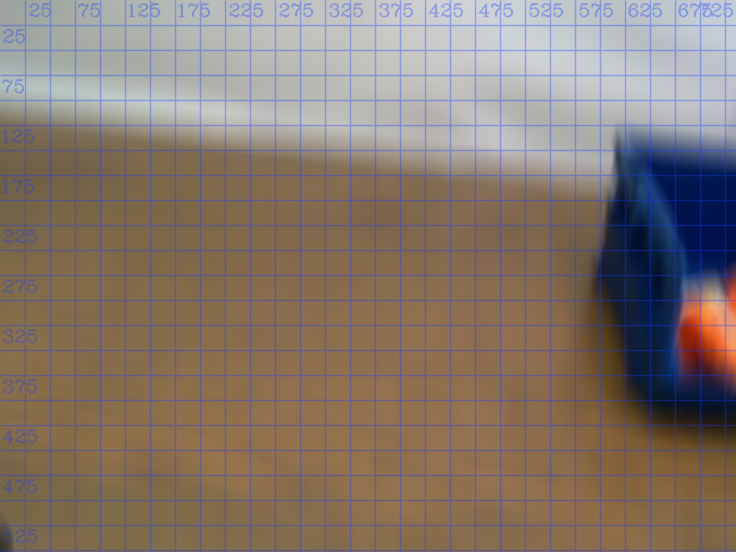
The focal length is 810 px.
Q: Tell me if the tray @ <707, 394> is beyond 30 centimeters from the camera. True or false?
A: true
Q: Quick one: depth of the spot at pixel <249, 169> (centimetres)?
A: 57.6 centimeters
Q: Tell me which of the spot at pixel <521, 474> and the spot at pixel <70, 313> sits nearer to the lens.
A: the spot at pixel <521, 474>
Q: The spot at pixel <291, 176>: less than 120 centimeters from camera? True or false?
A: true
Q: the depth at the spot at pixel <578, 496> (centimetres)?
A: 33.2 centimeters
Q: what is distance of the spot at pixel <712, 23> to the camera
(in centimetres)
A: 53.5 centimeters
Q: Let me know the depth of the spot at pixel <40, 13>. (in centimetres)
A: 59.5 centimeters
